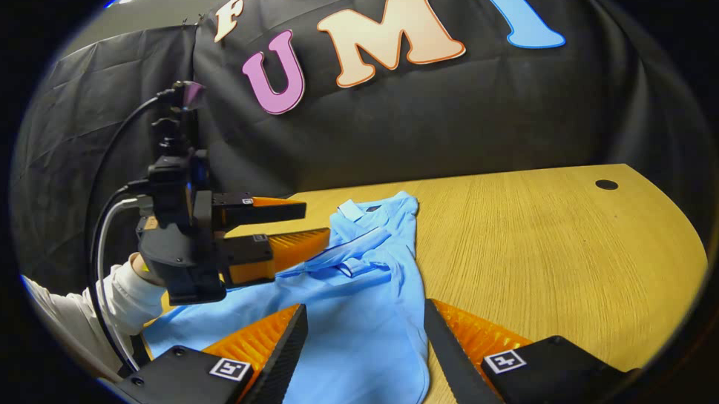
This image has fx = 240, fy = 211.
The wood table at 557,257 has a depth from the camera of 21.1 centimetres.
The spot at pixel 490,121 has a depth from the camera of 47.4 centimetres.
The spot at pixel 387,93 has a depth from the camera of 55.4 centimetres.
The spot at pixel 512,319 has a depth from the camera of 16.6 centimetres.
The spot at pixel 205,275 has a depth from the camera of 13.8 centimetres.
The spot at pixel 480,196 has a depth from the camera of 44.0 centimetres.
